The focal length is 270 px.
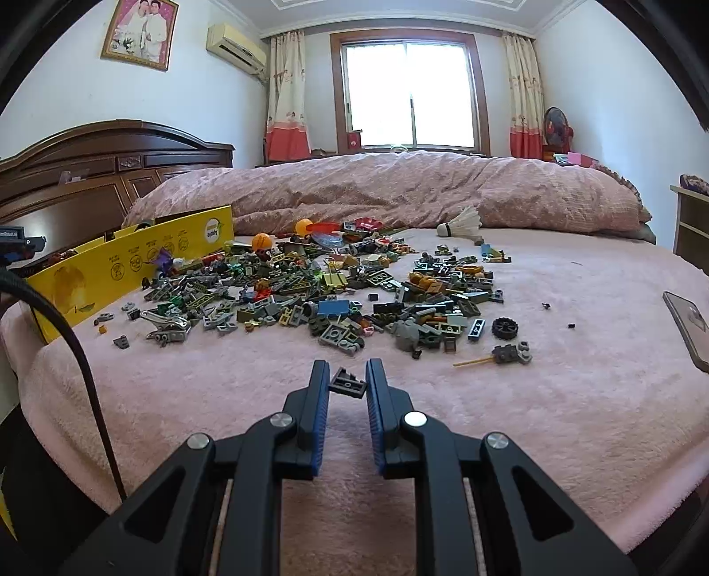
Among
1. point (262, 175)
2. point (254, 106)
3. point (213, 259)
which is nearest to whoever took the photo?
point (213, 259)

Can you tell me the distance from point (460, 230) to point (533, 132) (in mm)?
2702

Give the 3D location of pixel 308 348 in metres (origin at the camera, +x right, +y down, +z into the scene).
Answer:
(-0.027, 0.036, 0.185)

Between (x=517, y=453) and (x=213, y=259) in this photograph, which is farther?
(x=213, y=259)

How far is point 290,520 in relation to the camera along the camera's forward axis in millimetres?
78

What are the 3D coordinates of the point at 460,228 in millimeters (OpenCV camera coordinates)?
(209, -125, 459)

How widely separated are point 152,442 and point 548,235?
666 mm

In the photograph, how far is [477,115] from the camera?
84.12 inches

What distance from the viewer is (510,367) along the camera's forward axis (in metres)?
0.143

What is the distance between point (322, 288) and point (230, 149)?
2.145 meters

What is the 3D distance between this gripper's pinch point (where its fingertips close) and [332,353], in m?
0.050

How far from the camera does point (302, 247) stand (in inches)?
15.50

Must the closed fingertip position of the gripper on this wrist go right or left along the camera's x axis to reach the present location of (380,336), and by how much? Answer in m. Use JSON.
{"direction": "right", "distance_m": 0.023}

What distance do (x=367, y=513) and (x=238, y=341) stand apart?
0.500ft

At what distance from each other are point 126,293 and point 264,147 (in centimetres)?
262.8

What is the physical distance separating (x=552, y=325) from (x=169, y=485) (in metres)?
0.245

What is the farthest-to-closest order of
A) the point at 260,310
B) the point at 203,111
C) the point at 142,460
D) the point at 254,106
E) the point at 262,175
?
the point at 254,106
the point at 203,111
the point at 262,175
the point at 260,310
the point at 142,460

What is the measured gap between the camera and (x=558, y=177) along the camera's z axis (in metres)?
0.499

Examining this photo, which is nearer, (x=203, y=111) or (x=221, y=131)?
(x=203, y=111)

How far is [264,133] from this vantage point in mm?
2353

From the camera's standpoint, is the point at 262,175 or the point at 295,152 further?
the point at 295,152

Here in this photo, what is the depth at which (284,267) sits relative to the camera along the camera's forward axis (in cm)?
32.9

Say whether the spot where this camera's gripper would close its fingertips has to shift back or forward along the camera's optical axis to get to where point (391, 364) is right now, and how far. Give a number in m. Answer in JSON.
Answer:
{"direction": "forward", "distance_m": 0.033}

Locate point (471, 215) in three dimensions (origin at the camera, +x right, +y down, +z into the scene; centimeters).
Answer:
(22.7, -14.9, 44.4)

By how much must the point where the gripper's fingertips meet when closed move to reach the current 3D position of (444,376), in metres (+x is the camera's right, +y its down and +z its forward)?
(0.055, 0.010, 0.017)

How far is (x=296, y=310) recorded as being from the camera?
217mm

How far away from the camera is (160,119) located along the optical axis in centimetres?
108.2
